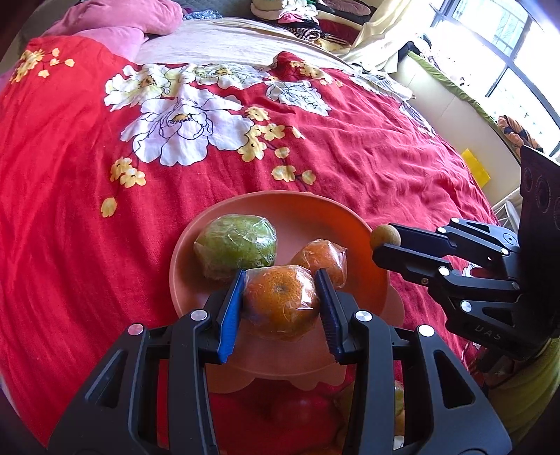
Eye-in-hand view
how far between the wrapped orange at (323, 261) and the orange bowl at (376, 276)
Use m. 0.059 metres
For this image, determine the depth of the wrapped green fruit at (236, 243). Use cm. 12.5 centimetres
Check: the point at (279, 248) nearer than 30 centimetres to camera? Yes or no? yes
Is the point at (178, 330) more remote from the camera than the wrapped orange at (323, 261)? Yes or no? no
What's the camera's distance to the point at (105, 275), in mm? 109 millimetres
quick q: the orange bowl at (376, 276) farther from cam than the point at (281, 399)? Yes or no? yes
